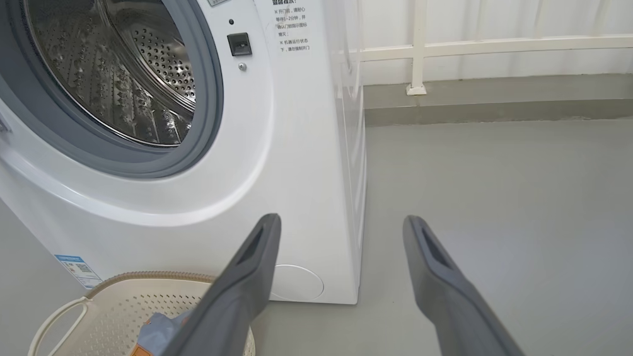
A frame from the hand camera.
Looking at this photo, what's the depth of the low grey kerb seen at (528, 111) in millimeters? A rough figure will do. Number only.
974
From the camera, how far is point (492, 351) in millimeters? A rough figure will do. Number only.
61
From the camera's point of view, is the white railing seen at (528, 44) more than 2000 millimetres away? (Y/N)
N
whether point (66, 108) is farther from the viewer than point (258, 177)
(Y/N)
Y
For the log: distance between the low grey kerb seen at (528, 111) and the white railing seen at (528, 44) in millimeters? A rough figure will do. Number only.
226
